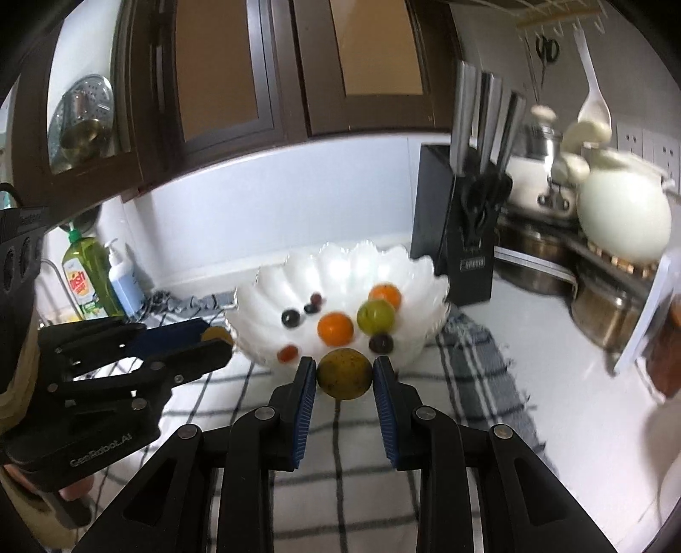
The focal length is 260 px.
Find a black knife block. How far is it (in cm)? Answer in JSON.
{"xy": [438, 231], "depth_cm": 33.7}
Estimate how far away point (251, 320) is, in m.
0.346
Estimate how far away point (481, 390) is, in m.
0.242
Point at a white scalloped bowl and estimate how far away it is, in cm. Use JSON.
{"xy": [344, 275], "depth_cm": 44.1}
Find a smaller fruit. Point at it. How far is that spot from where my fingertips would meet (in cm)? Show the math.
Where the fingertips would meet: at (346, 365), depth ≈ 12.9 cm
Smaller fruit: at (386, 290), depth ≈ 35.9 cm
Ahead = object depth − fingertip depth = 35.9 − 12.9 = 23.0 cm
Right of the fingertips ≈ 5.7 cm
Down from the fingertips ≈ -3.9 cm
Distance = √(ahead² + right² + down²) = √(23.0² + 5.7² + (-3.9)²) = 24.0 cm
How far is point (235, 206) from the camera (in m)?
0.439
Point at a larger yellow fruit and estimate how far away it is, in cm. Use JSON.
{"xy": [344, 371], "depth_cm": 11.6}
